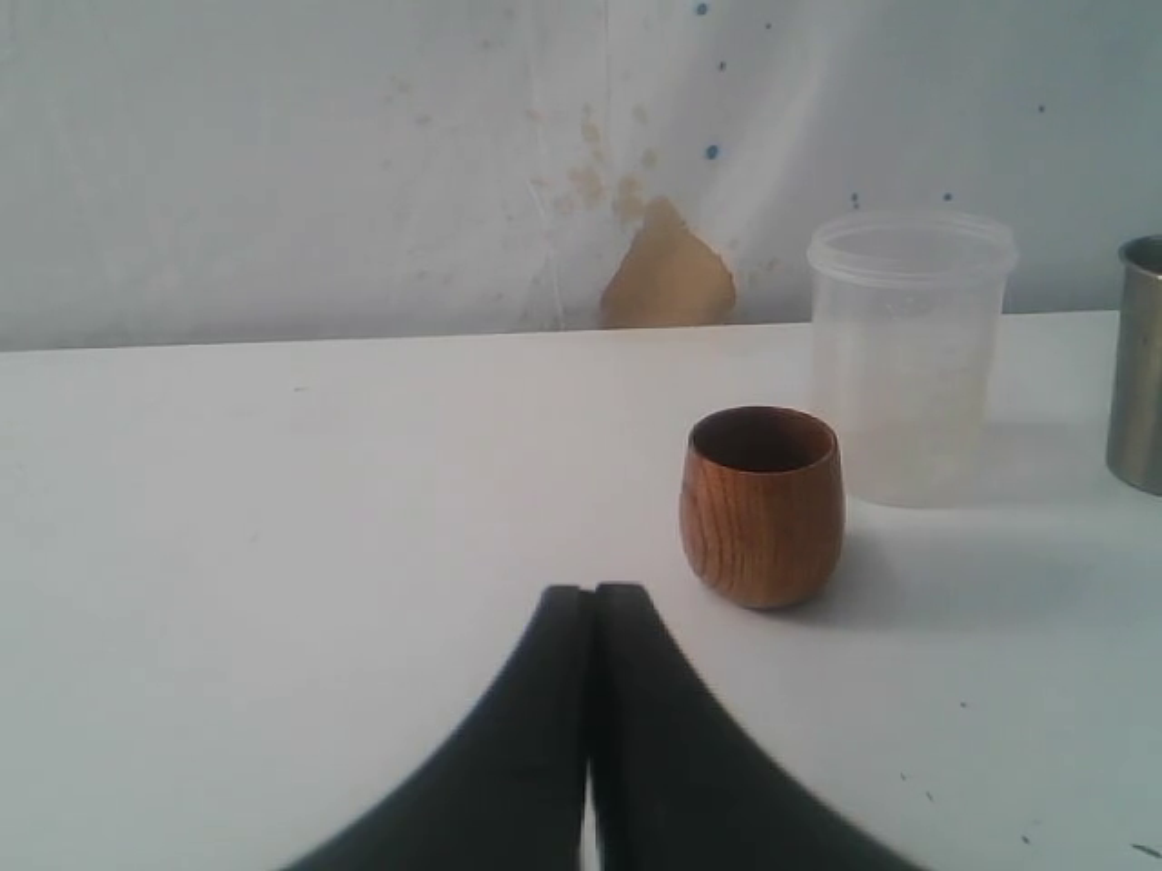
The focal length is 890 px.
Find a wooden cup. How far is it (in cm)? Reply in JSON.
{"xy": [763, 505], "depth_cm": 38.2}
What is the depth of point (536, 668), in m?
0.091
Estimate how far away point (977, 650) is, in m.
0.382
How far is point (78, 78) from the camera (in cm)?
70.3
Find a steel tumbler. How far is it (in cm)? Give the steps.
Location: (1139, 363)
Opposite edges: (1133, 240), (1133, 487)
Span in the image = 487 - 240 = 247 px
Real span ≈ 13.2 cm
Depth = focal length × real span / span in the image = 890 × 13.2 / 247 = 47.6 cm
